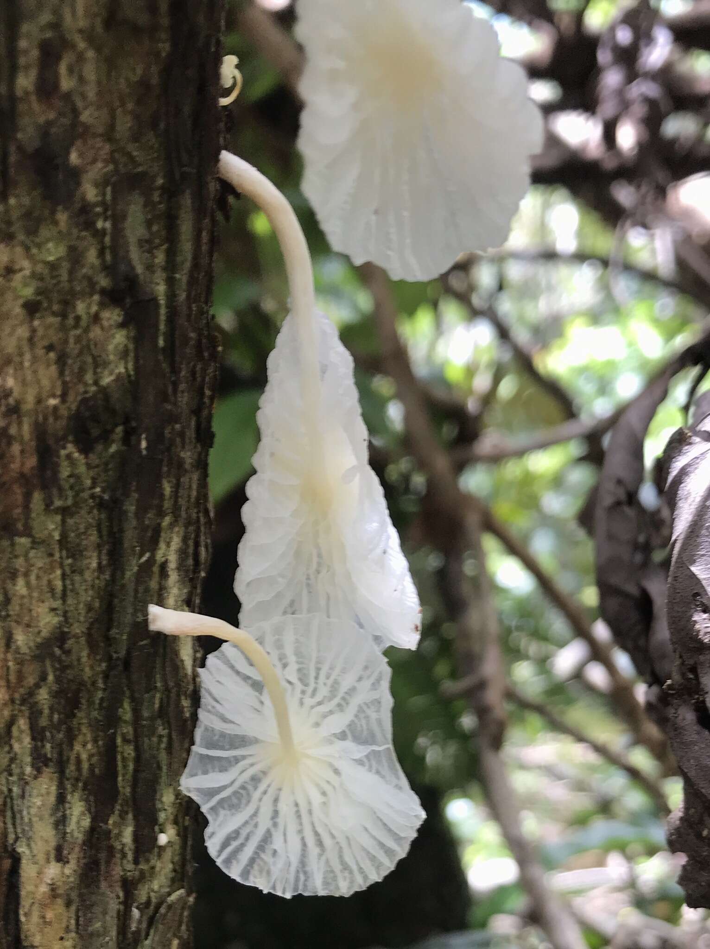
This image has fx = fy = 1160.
estimated width of the curved white stem at x=291, y=260 - 0.3 cm.
sensor-to-white mushroom at x=314, y=471 distance - 14.8 cm.
the curved white stem at x=291, y=260 depth estimate - 14.6 cm.
the broken mushroom stem at x=247, y=647 or the green leaf at x=232, y=441 in front - The broken mushroom stem.
the white mushroom at x=314, y=471 vs the curved white stem at x=291, y=260 bigger - The white mushroom.
the broken mushroom stem at x=247, y=647 longest visible dimension - 2.4 cm.
